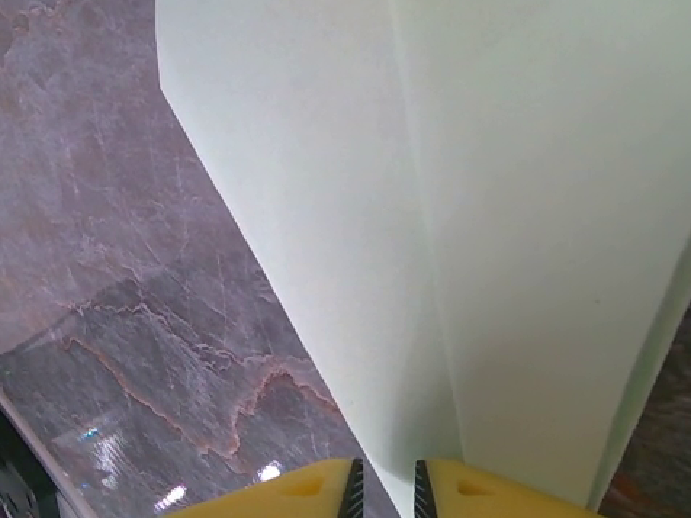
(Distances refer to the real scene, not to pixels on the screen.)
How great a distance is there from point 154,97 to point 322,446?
0.264ft

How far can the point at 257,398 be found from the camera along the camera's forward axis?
0.424ft

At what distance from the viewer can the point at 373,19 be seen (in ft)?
0.25

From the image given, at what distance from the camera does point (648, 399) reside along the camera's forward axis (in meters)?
0.07

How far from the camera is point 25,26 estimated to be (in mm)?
155

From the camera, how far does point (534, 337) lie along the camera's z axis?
0.241 feet

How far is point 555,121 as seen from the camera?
63 mm

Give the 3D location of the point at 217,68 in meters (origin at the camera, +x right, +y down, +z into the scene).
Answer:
(-0.023, -0.034, 0.104)

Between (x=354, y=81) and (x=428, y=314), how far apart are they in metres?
0.04

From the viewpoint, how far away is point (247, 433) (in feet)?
0.45

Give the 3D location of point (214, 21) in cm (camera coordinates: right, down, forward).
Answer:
(-2.3, -4.1, 10.0)

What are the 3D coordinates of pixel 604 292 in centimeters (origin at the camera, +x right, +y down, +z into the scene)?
(3.1, 0.4, 6.5)

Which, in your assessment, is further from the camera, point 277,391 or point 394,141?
point 277,391

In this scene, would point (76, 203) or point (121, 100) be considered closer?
point (121, 100)

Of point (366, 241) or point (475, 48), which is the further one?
point (366, 241)

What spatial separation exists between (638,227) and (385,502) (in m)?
0.07

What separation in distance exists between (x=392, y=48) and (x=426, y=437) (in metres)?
0.06

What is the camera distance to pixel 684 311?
0.06 meters

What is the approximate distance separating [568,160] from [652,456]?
0.04 m

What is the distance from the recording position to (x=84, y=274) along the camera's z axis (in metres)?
0.18

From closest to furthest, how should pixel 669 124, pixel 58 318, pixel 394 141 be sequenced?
pixel 669 124 → pixel 394 141 → pixel 58 318

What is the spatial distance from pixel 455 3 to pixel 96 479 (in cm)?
24.7

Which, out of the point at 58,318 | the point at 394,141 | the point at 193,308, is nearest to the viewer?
the point at 394,141
